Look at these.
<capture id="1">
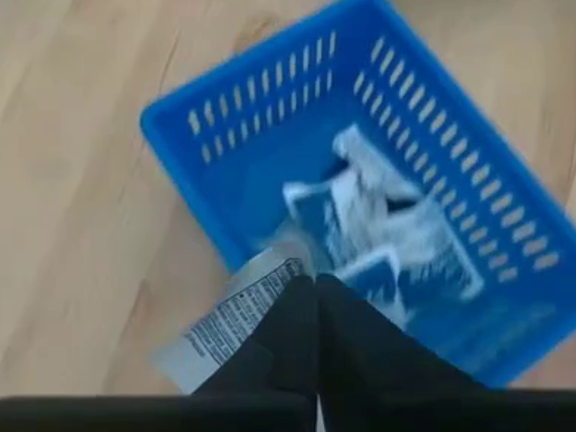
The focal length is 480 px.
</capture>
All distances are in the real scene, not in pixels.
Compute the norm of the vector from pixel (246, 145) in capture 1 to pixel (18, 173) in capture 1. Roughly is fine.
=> In the real scene, pixel (246, 145) in capture 1 and pixel (18, 173) in capture 1 are separated by 11 cm, point to point.
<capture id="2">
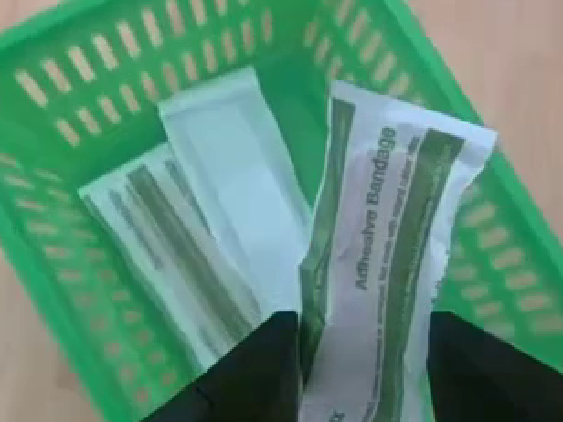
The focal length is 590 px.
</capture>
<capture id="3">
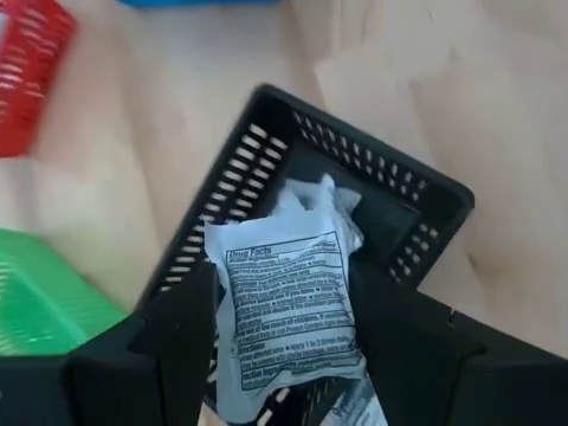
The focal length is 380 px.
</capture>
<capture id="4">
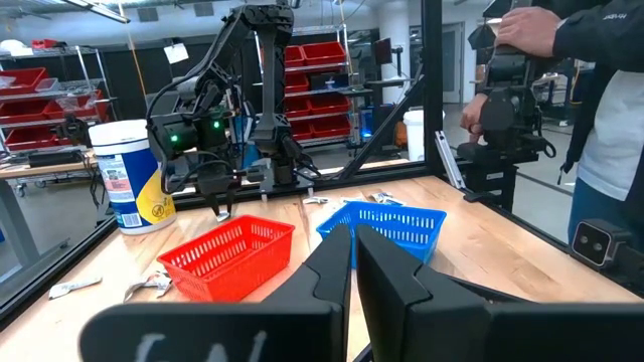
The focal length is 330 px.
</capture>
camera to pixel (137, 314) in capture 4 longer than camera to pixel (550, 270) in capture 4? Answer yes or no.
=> No
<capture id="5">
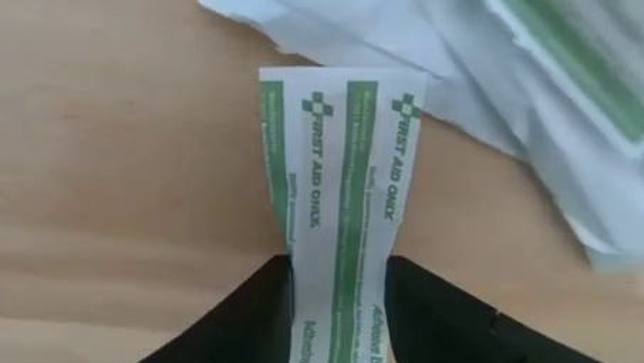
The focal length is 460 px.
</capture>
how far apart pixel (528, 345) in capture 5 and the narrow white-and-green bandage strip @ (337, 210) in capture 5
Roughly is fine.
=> A string stretched from pixel (528, 345) in capture 5 to the narrow white-and-green bandage strip @ (337, 210) in capture 5 would measure 5 cm.
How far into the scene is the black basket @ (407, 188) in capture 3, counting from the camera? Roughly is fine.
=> The scene depth at the black basket @ (407, 188) in capture 3 is 19 cm.
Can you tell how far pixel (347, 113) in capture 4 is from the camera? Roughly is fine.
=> The distance between the lens and pixel (347, 113) in capture 4 is 324 cm.
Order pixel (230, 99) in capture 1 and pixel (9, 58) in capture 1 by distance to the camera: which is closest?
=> For pixel (230, 99) in capture 1 versus pixel (9, 58) in capture 1, closer to the camera is pixel (230, 99) in capture 1.
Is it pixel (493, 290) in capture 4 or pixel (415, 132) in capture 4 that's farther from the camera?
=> From the camera's viewpoint, the farther of pixel (493, 290) in capture 4 and pixel (415, 132) in capture 4 is pixel (415, 132) in capture 4.
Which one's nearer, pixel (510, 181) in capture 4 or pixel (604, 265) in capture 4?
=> In the depth comparison of pixel (510, 181) in capture 4 and pixel (604, 265) in capture 4, the closer one is pixel (604, 265) in capture 4.
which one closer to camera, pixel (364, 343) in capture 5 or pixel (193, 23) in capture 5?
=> Of pixel (364, 343) in capture 5 and pixel (193, 23) in capture 5, the camera is closer to pixel (193, 23) in capture 5.
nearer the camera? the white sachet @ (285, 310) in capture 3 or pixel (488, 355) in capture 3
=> Of the white sachet @ (285, 310) in capture 3 and pixel (488, 355) in capture 3, nearest the camera position is pixel (488, 355) in capture 3.
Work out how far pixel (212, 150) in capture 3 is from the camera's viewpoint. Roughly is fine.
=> In camera coordinates, pixel (212, 150) in capture 3 has a depth of 26 cm.
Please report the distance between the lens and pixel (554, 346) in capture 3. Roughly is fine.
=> Pixel (554, 346) in capture 3 lies at roughly 20 cm from the camera.
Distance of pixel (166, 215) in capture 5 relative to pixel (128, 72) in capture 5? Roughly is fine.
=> Going straight from pixel (128, 72) in capture 5 to pixel (166, 215) in capture 5 covers 3 cm.
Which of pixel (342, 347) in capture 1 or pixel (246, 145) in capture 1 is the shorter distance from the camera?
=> Looking at pixel (342, 347) in capture 1 and pixel (246, 145) in capture 1, the camera sits closer to pixel (342, 347) in capture 1.
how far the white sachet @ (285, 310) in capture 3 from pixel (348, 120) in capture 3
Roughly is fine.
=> distance from the white sachet @ (285, 310) in capture 3 to pixel (348, 120) in capture 3 is roughly 15 cm
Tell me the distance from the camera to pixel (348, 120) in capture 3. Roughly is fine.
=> Along the camera's viewing axis, pixel (348, 120) in capture 3 is 23 cm out.
